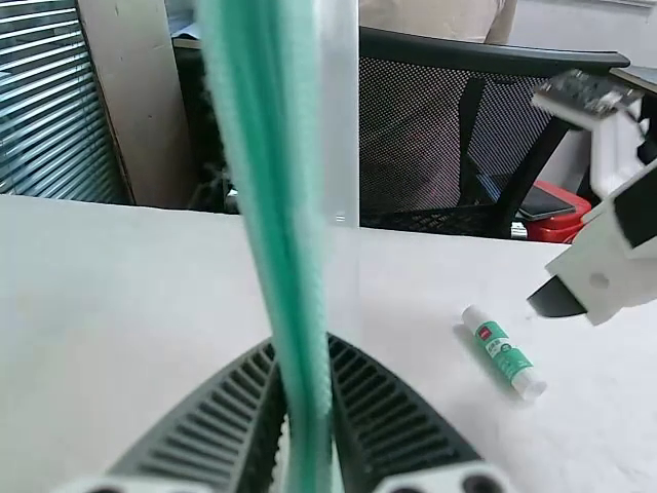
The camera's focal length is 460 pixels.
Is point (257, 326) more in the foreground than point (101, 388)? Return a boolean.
False
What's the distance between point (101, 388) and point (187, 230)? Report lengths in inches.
7.9
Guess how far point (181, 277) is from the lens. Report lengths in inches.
15.9
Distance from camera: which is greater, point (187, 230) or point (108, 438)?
point (187, 230)
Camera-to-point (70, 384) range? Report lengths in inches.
12.0
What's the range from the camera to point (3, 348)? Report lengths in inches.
13.0
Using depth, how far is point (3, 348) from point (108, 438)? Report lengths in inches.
4.9
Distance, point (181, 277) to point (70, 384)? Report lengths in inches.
4.9
